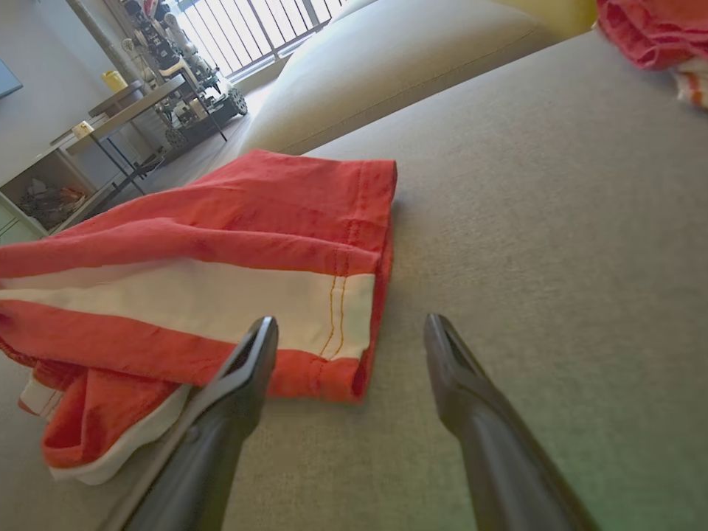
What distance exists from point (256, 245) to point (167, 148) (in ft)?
10.80

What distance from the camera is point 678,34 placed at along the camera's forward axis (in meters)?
0.18

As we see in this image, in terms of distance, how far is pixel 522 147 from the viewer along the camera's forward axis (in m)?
0.21

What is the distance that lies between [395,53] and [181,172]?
218.3cm

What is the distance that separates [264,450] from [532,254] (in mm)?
135

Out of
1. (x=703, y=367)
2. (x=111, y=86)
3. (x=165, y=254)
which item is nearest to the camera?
(x=703, y=367)

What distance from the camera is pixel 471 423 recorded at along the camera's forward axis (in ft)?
0.24

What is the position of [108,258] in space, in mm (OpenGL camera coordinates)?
(-128, 4, -184)

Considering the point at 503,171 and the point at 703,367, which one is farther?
the point at 503,171

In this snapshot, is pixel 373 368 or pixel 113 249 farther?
pixel 113 249

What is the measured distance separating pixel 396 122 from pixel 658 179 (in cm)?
21.7

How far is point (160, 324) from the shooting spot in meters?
0.17

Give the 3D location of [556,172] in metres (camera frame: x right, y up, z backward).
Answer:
(0.097, 0.044, -0.179)

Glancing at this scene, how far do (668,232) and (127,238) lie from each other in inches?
9.21

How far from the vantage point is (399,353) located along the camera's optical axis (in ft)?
0.47

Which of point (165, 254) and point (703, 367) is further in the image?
point (165, 254)

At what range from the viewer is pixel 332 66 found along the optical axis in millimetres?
785

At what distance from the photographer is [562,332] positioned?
124 millimetres

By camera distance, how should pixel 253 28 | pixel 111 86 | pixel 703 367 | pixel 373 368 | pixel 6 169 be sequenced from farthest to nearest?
1. pixel 253 28
2. pixel 111 86
3. pixel 6 169
4. pixel 373 368
5. pixel 703 367

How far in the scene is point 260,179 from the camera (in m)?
0.20

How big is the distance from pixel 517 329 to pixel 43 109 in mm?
3466

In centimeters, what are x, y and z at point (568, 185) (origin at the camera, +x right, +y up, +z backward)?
(9.8, 3.6, -17.0)

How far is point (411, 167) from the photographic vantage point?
243 millimetres
